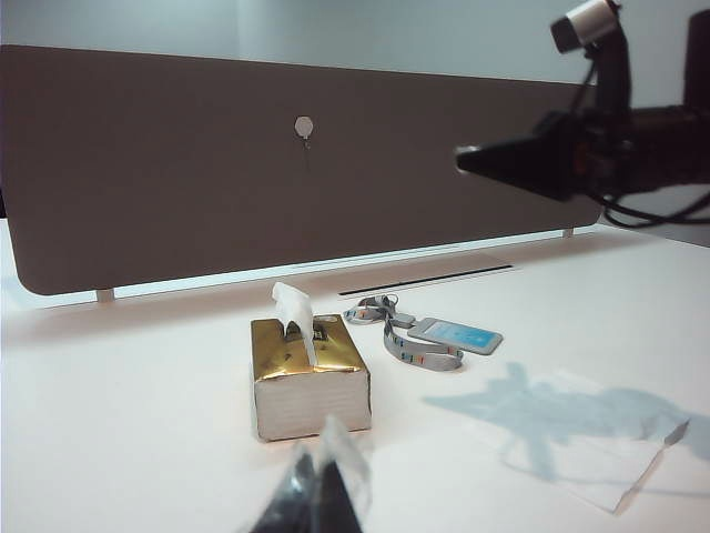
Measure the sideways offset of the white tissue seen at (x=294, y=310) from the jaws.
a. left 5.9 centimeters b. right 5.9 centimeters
a
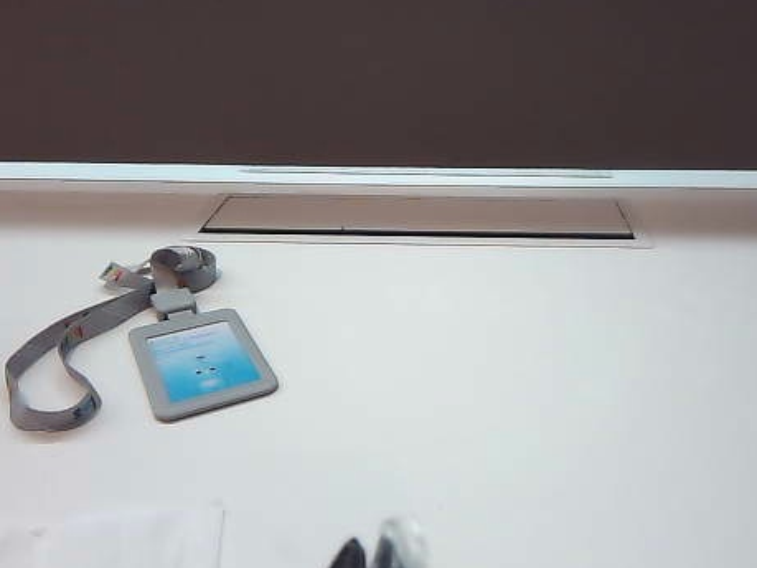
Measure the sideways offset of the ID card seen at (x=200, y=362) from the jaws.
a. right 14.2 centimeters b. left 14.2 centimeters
b
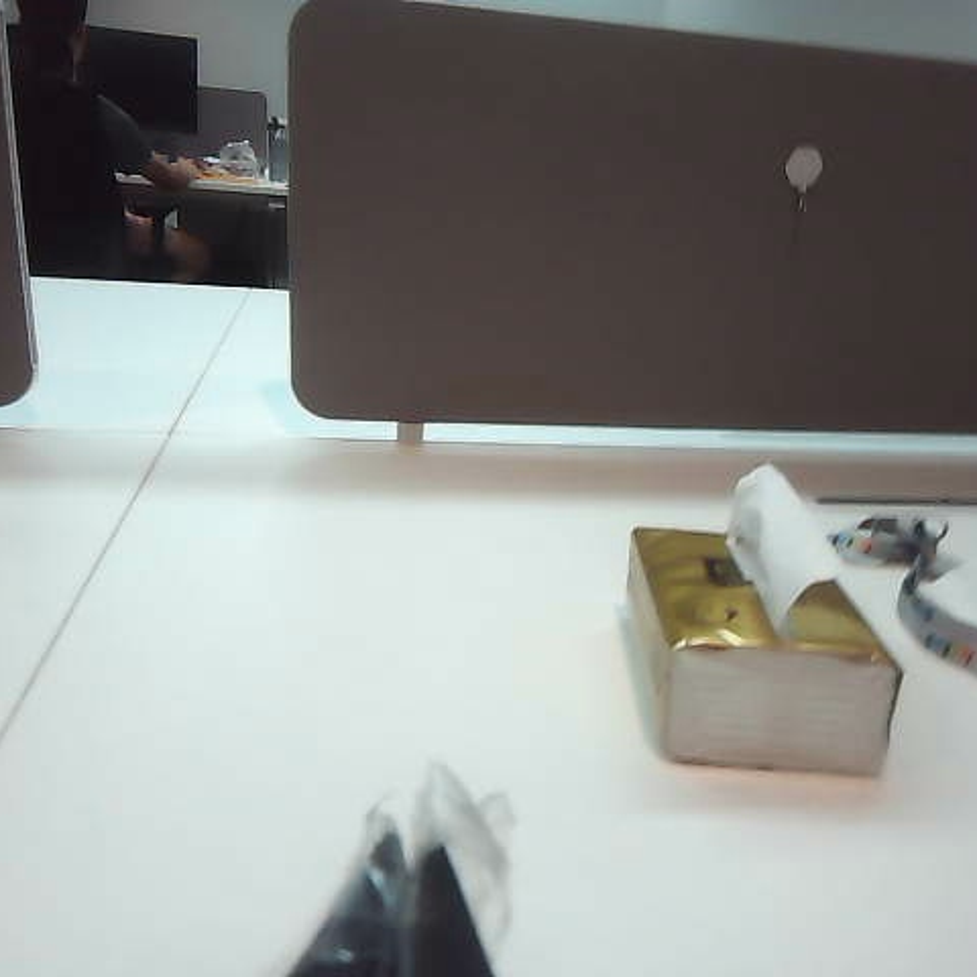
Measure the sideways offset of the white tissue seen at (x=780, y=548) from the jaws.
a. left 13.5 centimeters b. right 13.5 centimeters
b
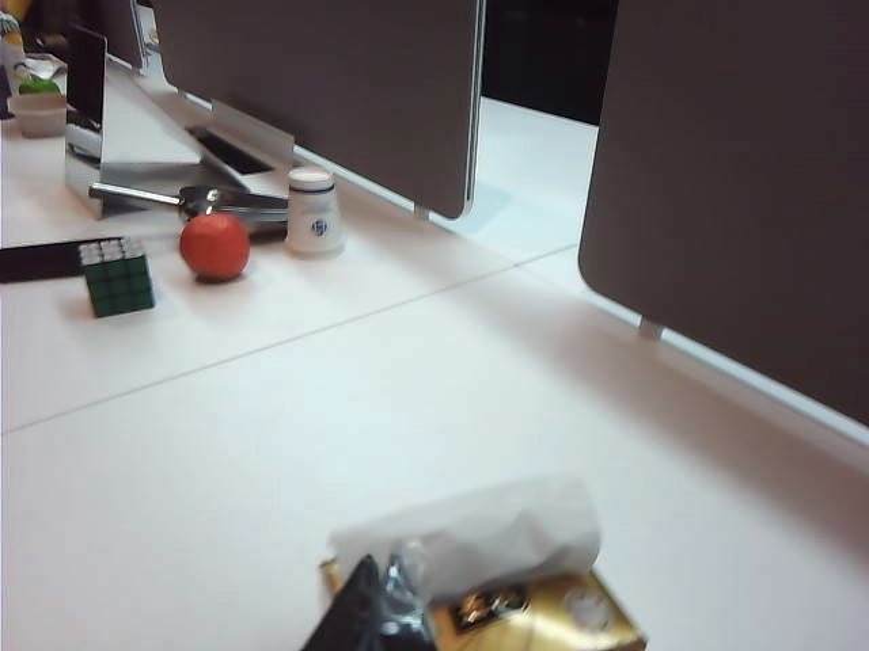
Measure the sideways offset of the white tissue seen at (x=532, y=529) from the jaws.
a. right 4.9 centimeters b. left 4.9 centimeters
a
